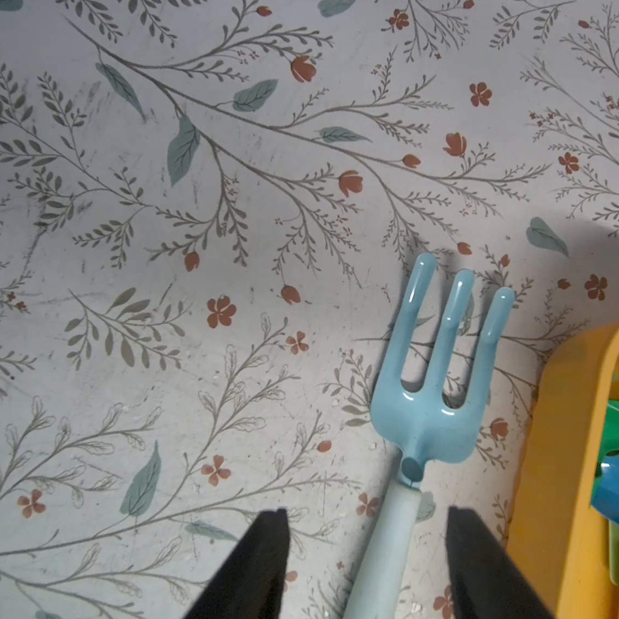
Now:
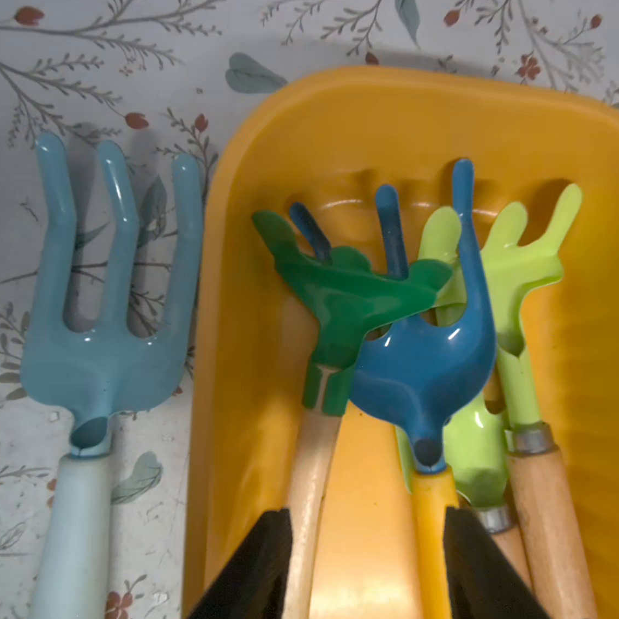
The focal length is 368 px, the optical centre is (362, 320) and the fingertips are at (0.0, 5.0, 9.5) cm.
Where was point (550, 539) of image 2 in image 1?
out of view
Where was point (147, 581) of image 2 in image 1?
[409, 591]
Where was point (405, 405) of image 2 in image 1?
out of view
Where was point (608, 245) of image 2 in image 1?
out of view
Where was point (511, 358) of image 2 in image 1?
out of view
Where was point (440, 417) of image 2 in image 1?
out of view
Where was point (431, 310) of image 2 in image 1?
out of view
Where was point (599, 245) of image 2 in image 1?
out of view
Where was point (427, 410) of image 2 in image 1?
out of view
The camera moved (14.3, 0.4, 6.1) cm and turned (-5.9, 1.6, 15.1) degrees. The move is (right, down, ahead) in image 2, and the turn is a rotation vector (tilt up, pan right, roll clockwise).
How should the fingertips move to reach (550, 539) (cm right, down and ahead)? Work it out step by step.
Match in image 1: out of view, so can't triangulate
Estimated depth ~ 15.2 cm
Right of the camera ~ 7.8 cm
Down from the camera ~ 8.5 cm
Offset = (right, down, depth) - fingertips = (7.8, 8.5, 15.2) - (0.0, 5.0, 9.5) = (7.8, 3.5, 5.7) cm
Would closing now pinch that exact spot? no
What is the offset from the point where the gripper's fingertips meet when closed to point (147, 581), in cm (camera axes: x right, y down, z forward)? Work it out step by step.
Match in image 1: (409, 591)
Lens distortion: small
Corrected for the turn = (409, 591) rotated by (5.9, -1.6, -15.1) degrees = (455, 517)
Parallax in x = 455 - 147 = 308 px
Pixels from centre = 455 - 362 = 93 px
Depth = (focal length * move right - pixels from centre * move ahead) / parallax = (368 * 14.3 - 93 * 6.1) / 308 = (5262.4 - 567.3) / 308 = 4695.1 / 308 = 15.2 cm
Right of the camera ~ -8.9 cm
Down from the camera ~ 10.1 cm
Offset = (right, down, depth) - fingertips = (-8.9, 10.1, 15.2) - (0.0, 5.0, 9.5) = (-8.9, 5.1, 5.7) cm
Would closing now pinch that exact spot? no
